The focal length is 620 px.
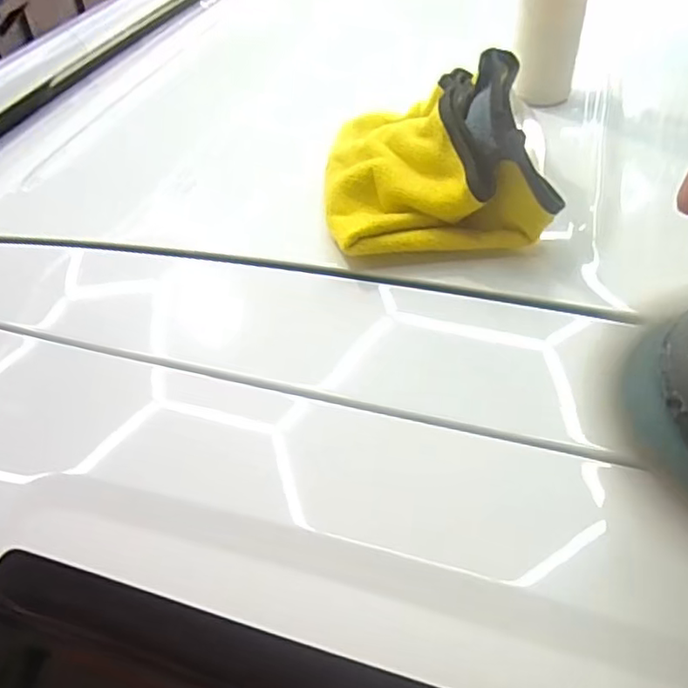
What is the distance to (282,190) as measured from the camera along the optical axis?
844 mm

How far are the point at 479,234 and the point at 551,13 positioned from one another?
0.806 ft

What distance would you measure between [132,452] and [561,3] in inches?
36.11

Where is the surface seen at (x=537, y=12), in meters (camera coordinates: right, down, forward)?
(0.162, -0.278, 0.517)

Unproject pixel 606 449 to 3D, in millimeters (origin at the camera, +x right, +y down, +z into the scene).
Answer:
(143, 58, 336)

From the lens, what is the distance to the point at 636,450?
325 millimetres

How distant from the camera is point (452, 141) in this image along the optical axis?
404 millimetres

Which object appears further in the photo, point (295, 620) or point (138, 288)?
point (138, 288)

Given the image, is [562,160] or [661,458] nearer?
[661,458]

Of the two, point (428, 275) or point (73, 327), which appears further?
point (73, 327)

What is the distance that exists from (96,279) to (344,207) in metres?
1.020

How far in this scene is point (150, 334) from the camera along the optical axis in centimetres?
144.0

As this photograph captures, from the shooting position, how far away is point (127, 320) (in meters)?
1.397

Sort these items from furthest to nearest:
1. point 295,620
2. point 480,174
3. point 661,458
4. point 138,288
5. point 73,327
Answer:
point 138,288, point 73,327, point 295,620, point 480,174, point 661,458

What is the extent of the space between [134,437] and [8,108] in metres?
0.584

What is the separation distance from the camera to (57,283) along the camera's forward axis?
124.2cm

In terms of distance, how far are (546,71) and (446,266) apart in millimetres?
263

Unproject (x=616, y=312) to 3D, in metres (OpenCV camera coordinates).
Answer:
(0.165, -0.019, 0.373)

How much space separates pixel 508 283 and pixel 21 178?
0.518 m

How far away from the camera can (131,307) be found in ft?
4.600

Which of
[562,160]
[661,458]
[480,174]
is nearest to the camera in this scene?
[661,458]

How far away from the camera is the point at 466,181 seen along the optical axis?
0.388 metres

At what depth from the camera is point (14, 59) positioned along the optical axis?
27.57 inches
